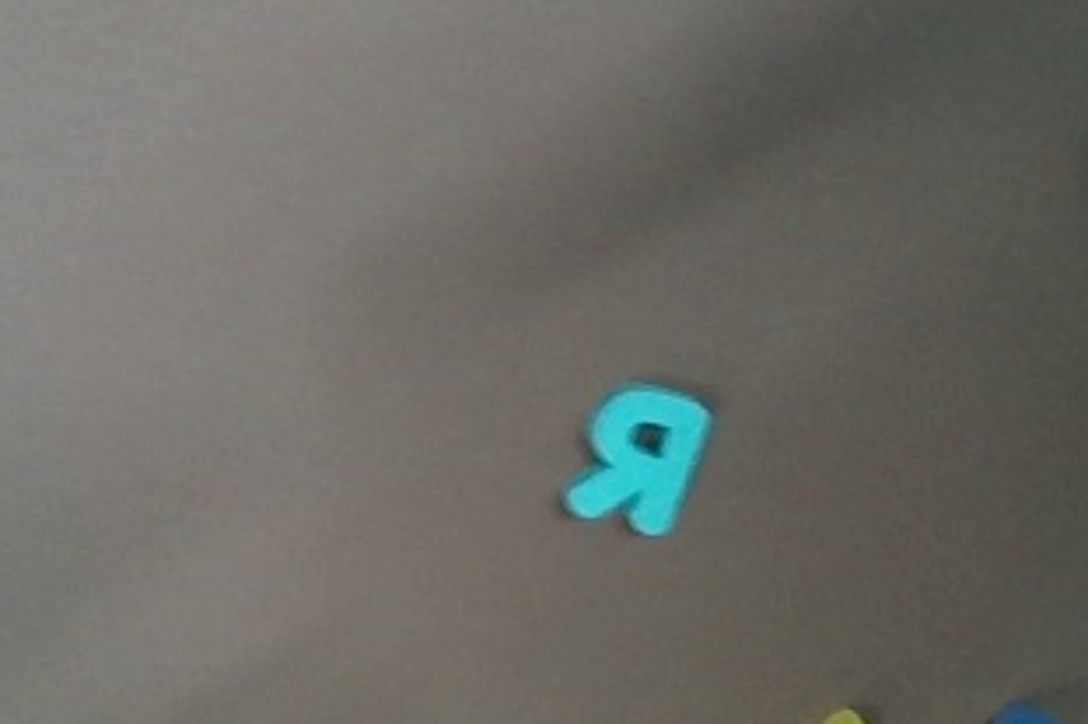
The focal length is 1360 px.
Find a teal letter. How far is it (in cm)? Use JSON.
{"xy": [648, 435], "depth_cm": 32.9}
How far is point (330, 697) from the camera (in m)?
0.34
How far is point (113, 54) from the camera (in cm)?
30.5
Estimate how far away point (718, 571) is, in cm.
33.9
